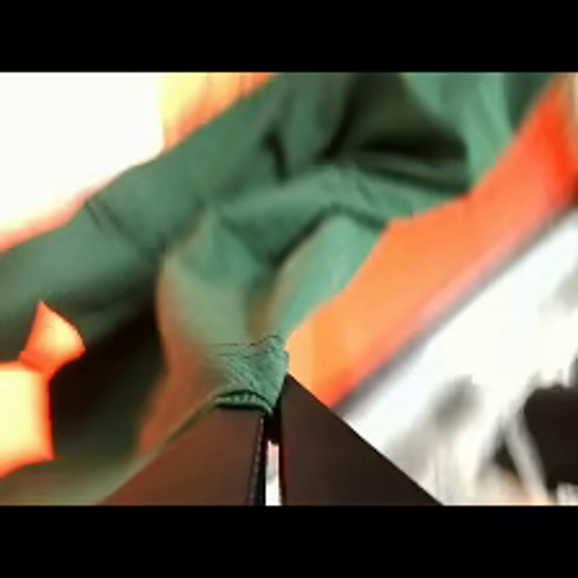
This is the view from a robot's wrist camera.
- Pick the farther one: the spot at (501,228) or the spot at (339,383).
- the spot at (501,228)
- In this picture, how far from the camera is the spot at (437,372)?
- 68.5 centimeters
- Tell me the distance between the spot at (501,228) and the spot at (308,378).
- 35.7 centimeters
